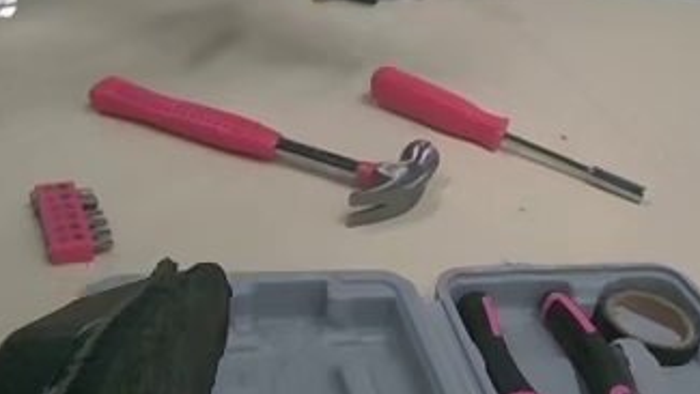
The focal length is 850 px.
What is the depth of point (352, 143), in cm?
46.1
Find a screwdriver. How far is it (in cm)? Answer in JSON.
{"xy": [414, 97], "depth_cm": 49.5}
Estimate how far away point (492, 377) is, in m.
0.301
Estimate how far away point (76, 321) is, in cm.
7.2
